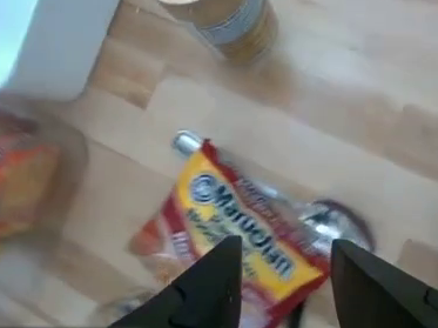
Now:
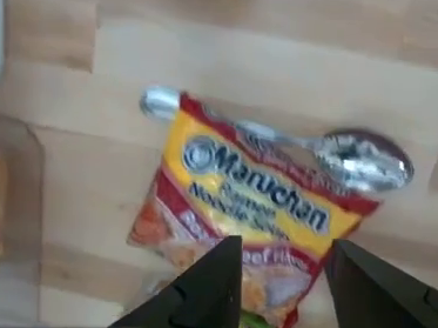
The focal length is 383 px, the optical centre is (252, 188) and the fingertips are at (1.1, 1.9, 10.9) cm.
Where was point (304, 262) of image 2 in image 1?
[264, 303]
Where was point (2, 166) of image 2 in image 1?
[54, 161]
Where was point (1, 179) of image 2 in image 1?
[49, 170]
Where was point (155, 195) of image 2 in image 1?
[160, 213]
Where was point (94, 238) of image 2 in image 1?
[100, 239]
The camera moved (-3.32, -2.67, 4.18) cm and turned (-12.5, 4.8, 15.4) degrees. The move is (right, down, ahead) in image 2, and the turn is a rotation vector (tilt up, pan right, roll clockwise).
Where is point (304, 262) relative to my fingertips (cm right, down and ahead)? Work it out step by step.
In image 1: (264, 303)
Lens distortion: small
Without the rotation = (264, 303) rotated by (12.5, -4.8, -15.4) degrees = (250, 214)
Shift in x = 250 − 304 = -54 px
Pixels from centre = 250 − 252 = -2 px
Depth = (focal length × move right − pixels from centre × move ahead) / shift = (383 × (-3.32) − (-2) × 4.18) / (-54) = (-1271.56 − (-8.36)) / (-54) = -1263.2 / (-54) = 23.4 cm
Right of the camera = (x − centre x) × depth / focal length = (304 − 252) × 23.4 / 383 = 3.2 cm
Down from the camera = (y − centre y) × depth / focal length = (262 − 188) × 23.4 / 383 = 4.5 cm
From the fingertips = (right, down, depth) − fingertips = (3.2, 4.5, 23.4) − (1.1, 1.9, 10.9) = (2.1, 2.6, 12.5) cm
Would the fingertips close on that exact spot? no
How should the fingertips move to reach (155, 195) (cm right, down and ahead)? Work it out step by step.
In image 1: (160, 213)
Lens distortion: small
Without the rotation = (160, 213) rotated by (12.5, -4.8, -15.4) degrees = (124, 158)
Shift in y = 158 − 195 = -37 px
Pixels from centre = 158 − 188 = -30 px
Depth = (focal length × move down − pixels from centre × move ahead) / shift = (383 × (-2.67) − (-30) × 4.18) / (-37) = (-1022.61 − (-125.4)) / (-37) = -897.21 / (-37) = 24.2 cm
Right of the camera = (x − centre x) × depth / focal length = (155 − 252) × 24.2 / 383 = -6.1 cm
Down from the camera = (y − centre y) × depth / focal length = (195 − 188) × 24.2 / 383 = 0.4 cm
From the fingertips = (right, down, depth) − fingertips = (-6.1, 0.4, 24.2) − (1.1, 1.9, 10.9) = (-7.2, -1.5, 13.3) cm
Would the fingertips close on that exact spot? no
